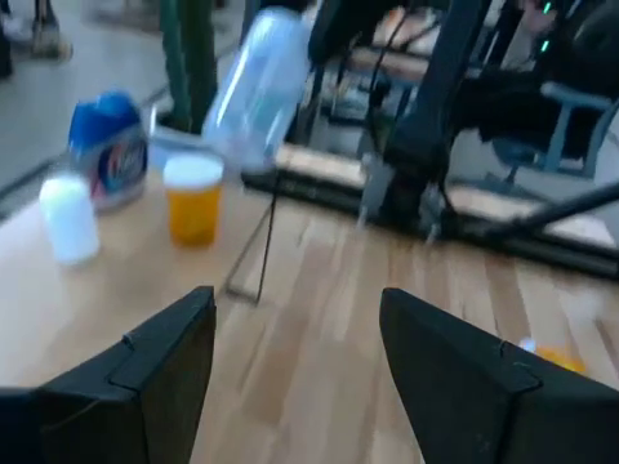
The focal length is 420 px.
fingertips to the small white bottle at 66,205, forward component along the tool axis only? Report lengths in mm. 178 mm.
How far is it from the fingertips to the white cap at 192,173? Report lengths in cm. 22.8 cm.
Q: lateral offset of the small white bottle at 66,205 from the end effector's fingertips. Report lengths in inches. 5.9 in left.
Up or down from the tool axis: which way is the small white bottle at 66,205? Down.
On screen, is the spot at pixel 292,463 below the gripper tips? Yes.
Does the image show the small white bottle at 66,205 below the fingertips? No.
